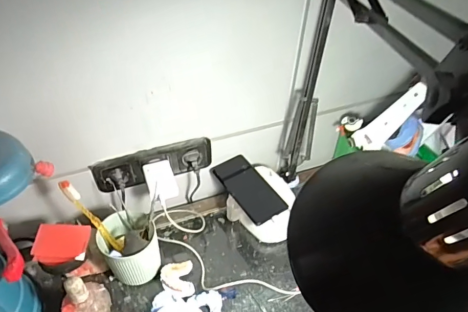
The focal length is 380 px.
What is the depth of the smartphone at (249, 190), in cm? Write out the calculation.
Edges: (224, 161), (273, 216)
Real size parallel to the image plane: about 14.4 cm
Size in the image = sqrt((273 - 224)^2 + (216 - 161)^2) = 74 px
Depth = focal length * real size / size in the image = 380 * 14.4 / 74 = 73.9 cm
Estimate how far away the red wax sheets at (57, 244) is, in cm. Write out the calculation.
Edges: (33, 244), (88, 244)
Real size parallel to the image plane: about 8.4 cm
Size in the image = 88 - 33 = 55 px
Depth = focal length * real size / size in the image = 380 * 8.4 / 55 = 58.0 cm
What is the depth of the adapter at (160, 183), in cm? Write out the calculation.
Edges: (155, 161), (166, 200)
Real size parallel to the image plane: about 7.5 cm
Size in the image = sqrt((166 - 155)^2 + (200 - 161)^2) = 41 px
Depth = focal length * real size / size in the image = 380 * 7.5 / 41 = 69.5 cm
